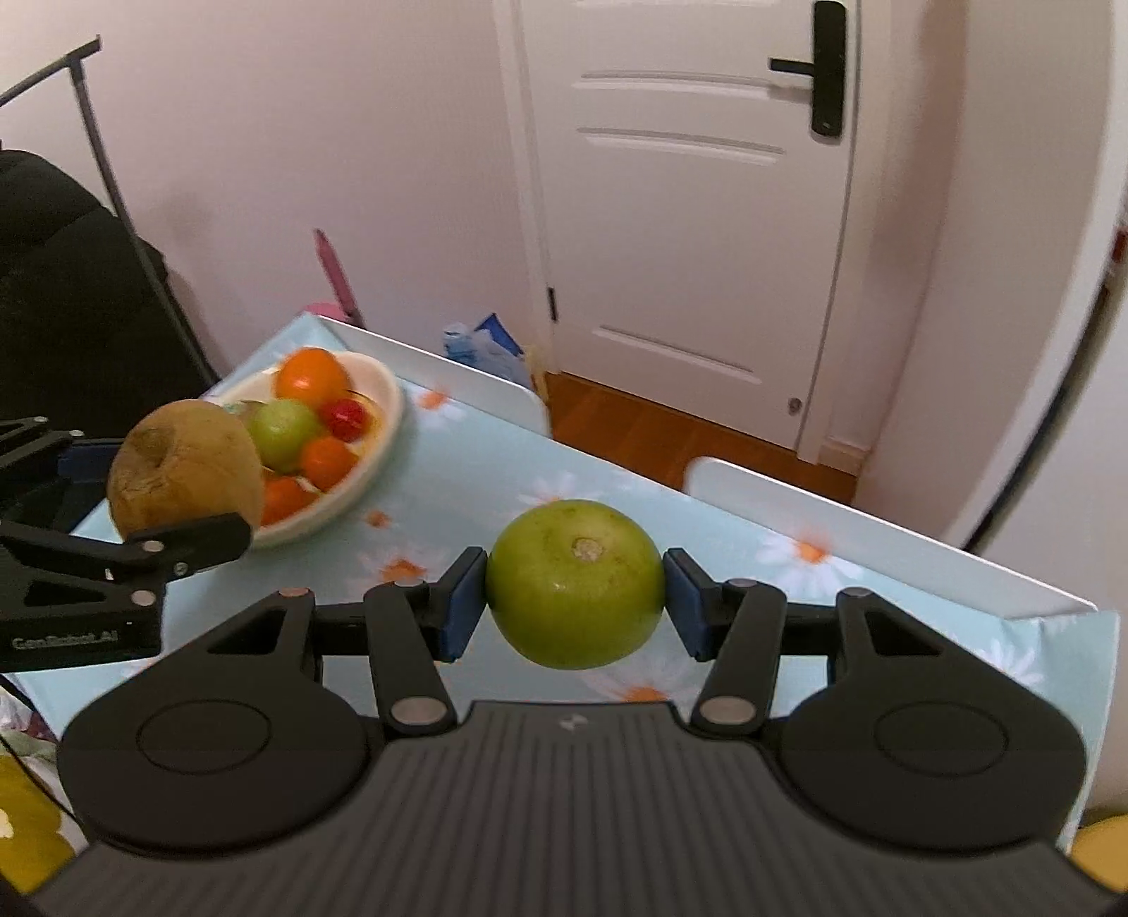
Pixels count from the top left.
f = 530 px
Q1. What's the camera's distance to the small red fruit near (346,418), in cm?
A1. 35.6 centimeters.

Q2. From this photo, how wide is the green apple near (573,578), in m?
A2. 0.044 meters.

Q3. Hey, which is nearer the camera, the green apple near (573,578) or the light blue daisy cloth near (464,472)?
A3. The green apple.

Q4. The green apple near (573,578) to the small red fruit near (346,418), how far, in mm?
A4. 292 millimeters.

